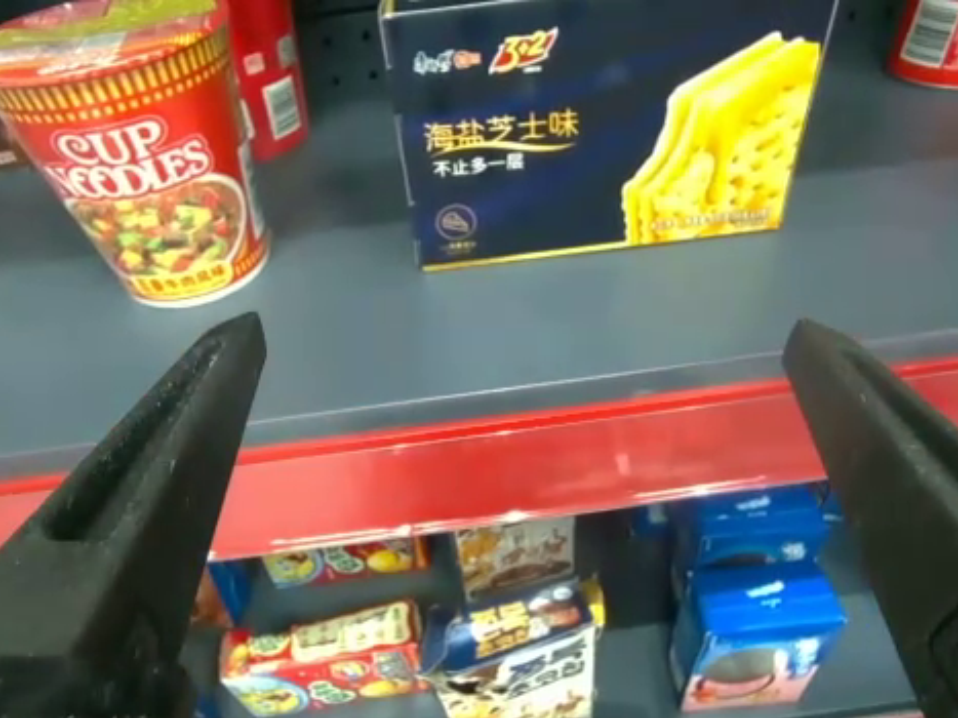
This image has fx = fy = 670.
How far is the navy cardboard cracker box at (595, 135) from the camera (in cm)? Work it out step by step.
Physical span ≈ 16.2 cm
Endpoints: (398, 135), (803, 135)
Apparent span = 803 − 398 = 405 px
Distance from the camera = focal length × physical span ÷ apparent span = 670 × 16.2 ÷ 405 = 26.8 cm
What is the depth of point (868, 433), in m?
0.100
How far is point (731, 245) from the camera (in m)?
0.294
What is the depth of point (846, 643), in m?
0.560
